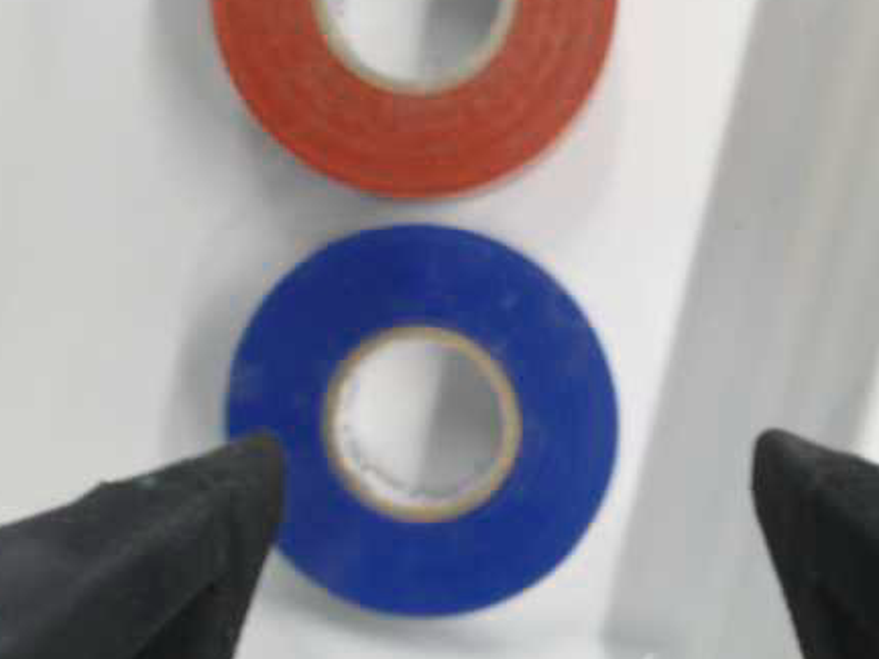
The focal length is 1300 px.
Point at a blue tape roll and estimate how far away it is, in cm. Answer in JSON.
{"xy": [375, 281], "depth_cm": 24.2}
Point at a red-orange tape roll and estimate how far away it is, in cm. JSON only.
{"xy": [389, 139], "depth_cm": 23.6}
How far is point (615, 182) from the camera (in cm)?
25.8
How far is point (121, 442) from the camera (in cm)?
26.7
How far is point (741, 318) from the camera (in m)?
0.260
